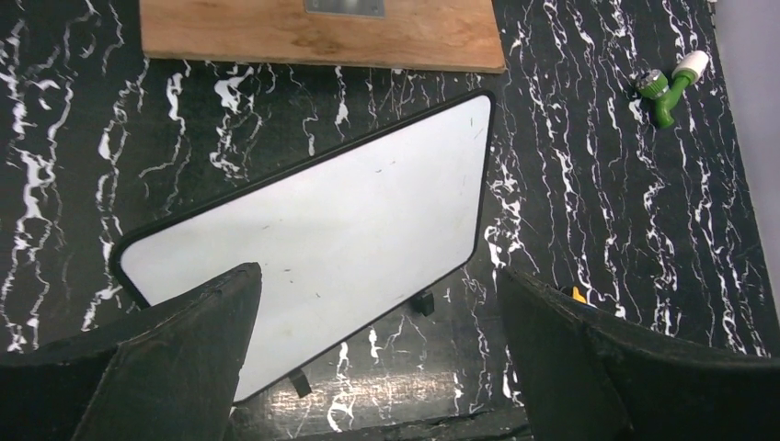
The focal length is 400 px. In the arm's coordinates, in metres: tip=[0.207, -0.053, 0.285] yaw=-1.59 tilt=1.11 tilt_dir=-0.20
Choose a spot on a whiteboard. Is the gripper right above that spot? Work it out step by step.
Whiteboard: pixel (353, 227)
Going straight down, the gripper lands at: (306, 290)
Gap right in the image ~ 0.031 m
Gap up in the image ~ 0.047 m
Image right, in the arm's axes = (cos(yaw), sin(yaw)) = (cos(-1.59), sin(-1.59)) = (-0.019, -1.000)
Image up, in the arm's axes = (-sin(yaw), cos(yaw)) = (1.000, -0.019)
Move = gap right * image right + gap up * image up = 0.031 * (-0.019, -1.000) + 0.047 * (1.000, -0.019) = (0.046, -0.032) m
Goal = tip + move = (0.207, -0.053) + (0.046, -0.032) = (0.253, -0.085) m
Distance to move = sqrt(0.046**2 + (-0.032)**2) = 0.056 m
Lined up (within 0.02 m)? 0.056 >= 0.02, so no
